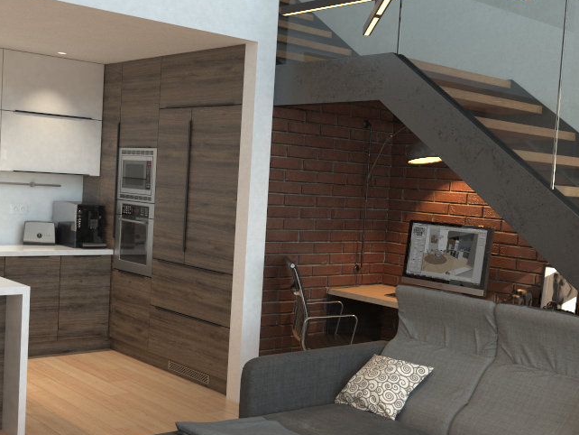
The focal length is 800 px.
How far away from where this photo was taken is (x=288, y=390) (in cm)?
389

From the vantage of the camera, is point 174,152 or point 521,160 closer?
point 521,160

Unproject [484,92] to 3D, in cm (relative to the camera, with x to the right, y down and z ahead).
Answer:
(101, -65, 415)

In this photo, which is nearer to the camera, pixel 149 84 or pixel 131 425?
pixel 131 425

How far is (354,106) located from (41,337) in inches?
120

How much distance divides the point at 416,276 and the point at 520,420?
226 centimetres

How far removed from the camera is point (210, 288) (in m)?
5.62

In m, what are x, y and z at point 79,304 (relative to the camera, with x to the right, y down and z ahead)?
(-1.71, 0.71, 6.53)

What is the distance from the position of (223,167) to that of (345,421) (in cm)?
236

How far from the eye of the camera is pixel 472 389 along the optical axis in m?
3.80

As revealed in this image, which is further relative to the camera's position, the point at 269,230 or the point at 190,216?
the point at 190,216

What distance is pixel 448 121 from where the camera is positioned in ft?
14.0

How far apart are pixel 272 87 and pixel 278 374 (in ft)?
7.29

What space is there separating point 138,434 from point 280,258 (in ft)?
5.15

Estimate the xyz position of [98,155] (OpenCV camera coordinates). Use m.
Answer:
(-1.62, -0.52, 6.85)

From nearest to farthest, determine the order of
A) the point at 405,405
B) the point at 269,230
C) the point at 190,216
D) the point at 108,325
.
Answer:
the point at 405,405 → the point at 269,230 → the point at 190,216 → the point at 108,325

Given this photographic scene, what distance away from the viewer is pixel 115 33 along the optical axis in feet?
17.4

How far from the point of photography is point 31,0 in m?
4.40

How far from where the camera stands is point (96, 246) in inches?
263

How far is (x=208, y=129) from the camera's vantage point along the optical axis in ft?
18.6

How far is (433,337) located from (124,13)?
2510 millimetres

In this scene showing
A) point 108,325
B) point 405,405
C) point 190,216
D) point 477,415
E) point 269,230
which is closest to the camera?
point 477,415

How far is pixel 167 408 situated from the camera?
514 centimetres
